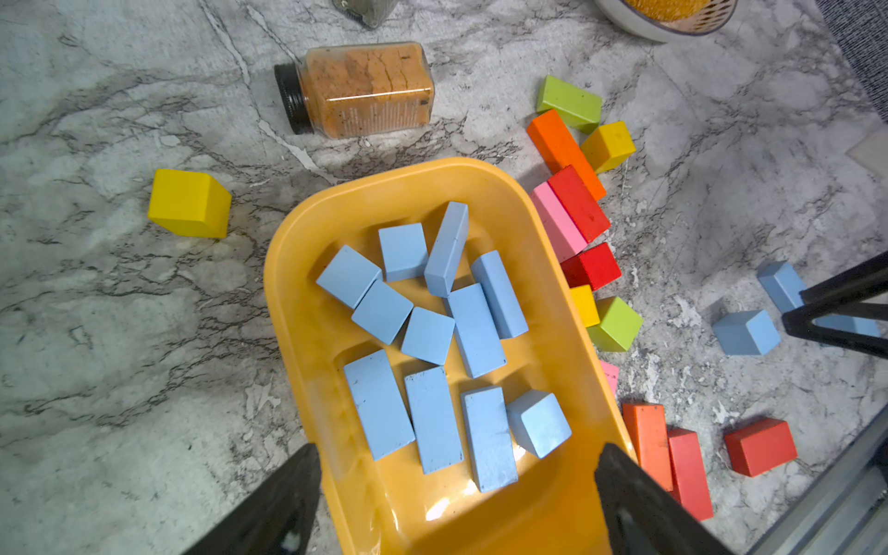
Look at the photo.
Q1. For my lab report, what is the width of the blue block @ (x=374, y=391)? Tell me briefly.
A1. 2.8 cm

Q2. I'm trying to figure out if the red block @ (x=760, y=446) or the yellow cube @ (x=189, y=206) is closer to the camera. Which? Answer in a sentence.
A2. The yellow cube sits closer.

